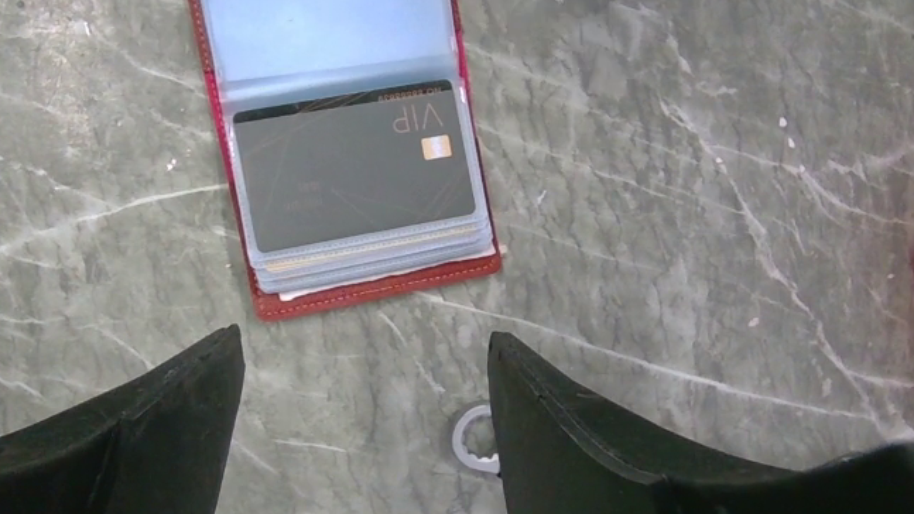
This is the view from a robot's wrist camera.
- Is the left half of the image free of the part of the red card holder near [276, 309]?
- no
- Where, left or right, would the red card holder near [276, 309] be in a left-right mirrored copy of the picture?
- right
